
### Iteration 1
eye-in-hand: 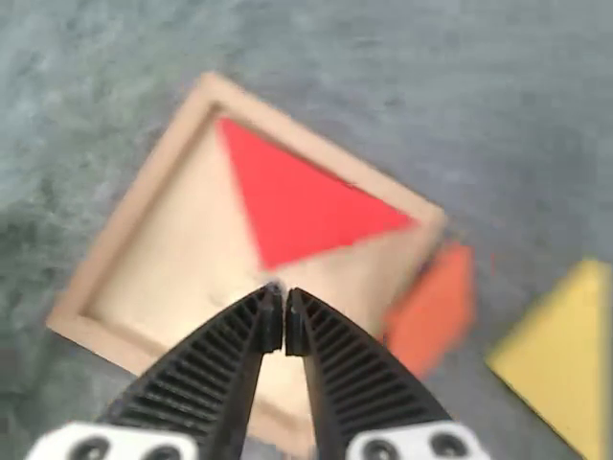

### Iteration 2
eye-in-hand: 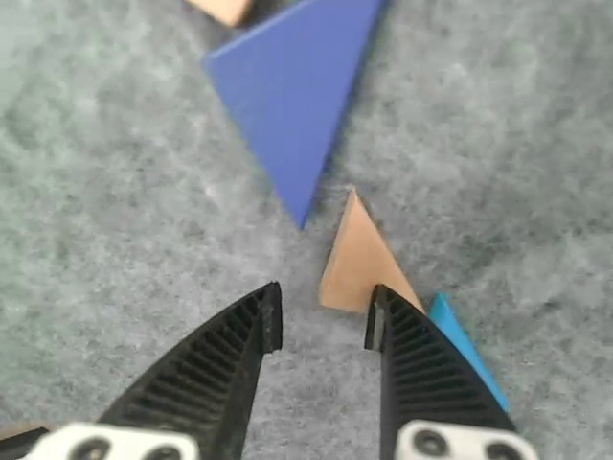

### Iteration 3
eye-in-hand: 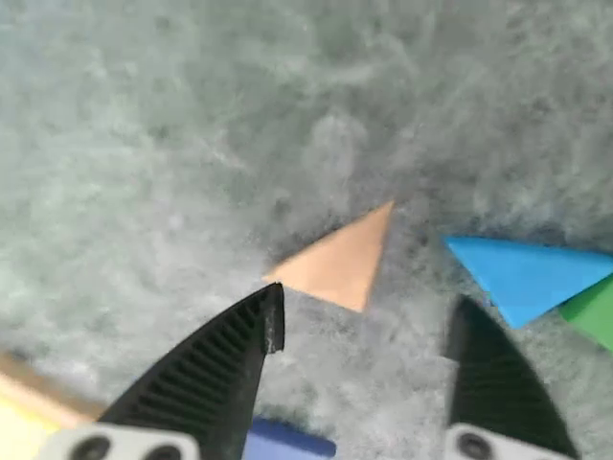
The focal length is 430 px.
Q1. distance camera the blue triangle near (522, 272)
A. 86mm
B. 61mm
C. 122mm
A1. C. 122mm

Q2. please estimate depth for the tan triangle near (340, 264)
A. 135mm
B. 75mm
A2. A. 135mm

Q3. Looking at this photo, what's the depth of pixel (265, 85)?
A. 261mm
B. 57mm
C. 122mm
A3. C. 122mm

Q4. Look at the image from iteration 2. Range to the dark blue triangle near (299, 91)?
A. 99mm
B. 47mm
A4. A. 99mm

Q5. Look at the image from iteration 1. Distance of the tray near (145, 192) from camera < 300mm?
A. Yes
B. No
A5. A. Yes

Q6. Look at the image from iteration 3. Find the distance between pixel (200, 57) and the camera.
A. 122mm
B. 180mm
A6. A. 122mm

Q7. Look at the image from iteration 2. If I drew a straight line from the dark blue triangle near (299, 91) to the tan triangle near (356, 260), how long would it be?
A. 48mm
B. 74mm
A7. A. 48mm

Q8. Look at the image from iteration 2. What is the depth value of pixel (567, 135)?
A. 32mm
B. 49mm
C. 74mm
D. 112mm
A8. D. 112mm

